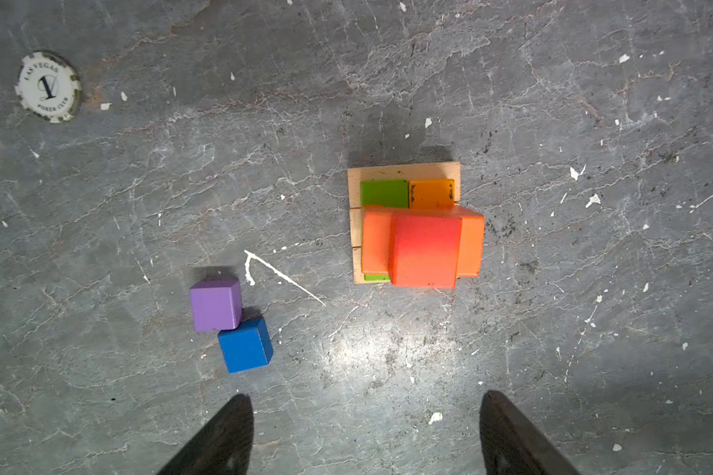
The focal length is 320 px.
[request] Where in 3D space is the poker chip, relative to the camera? Use the camera axes x right, y down, z forward and give the answer in meters.
[reply] -0.206, -0.089, 0.203
